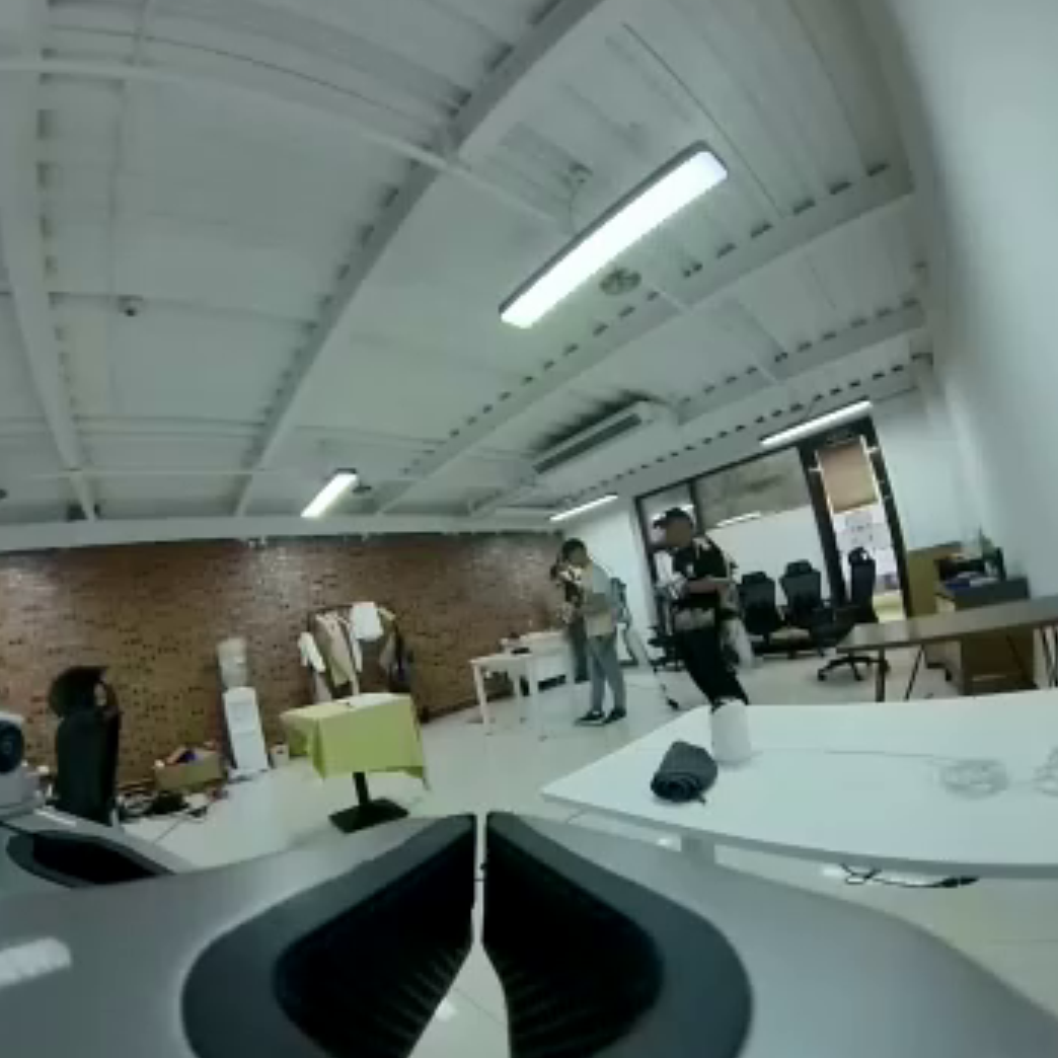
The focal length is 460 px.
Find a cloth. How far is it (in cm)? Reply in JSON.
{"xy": [363, 734], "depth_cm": 241.2}
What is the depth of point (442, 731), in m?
4.709
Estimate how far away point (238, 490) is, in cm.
432.4
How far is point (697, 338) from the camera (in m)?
3.108
